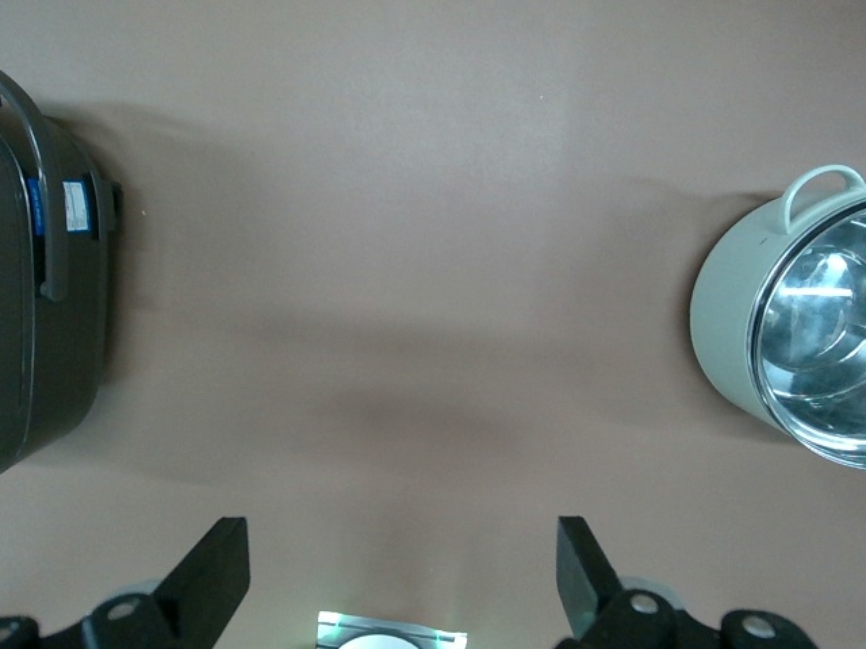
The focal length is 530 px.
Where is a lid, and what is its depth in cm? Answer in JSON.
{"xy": [809, 341], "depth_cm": 55.2}
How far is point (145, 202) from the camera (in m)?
0.561
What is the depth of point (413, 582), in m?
0.660
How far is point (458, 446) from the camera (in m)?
0.619
